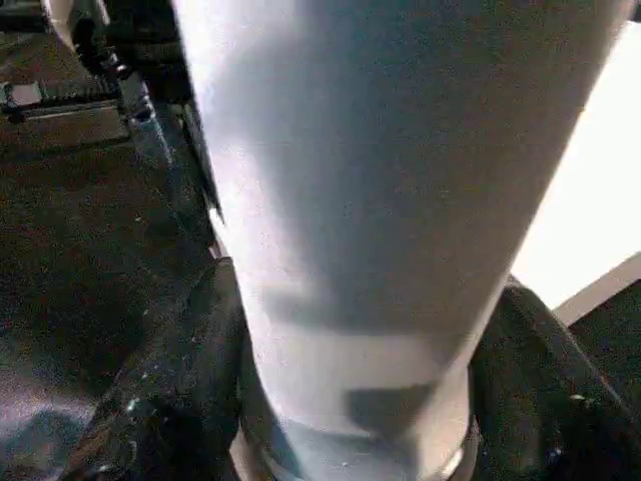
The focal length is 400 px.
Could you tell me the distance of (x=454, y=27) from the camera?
0.035 m

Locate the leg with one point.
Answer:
(361,200)
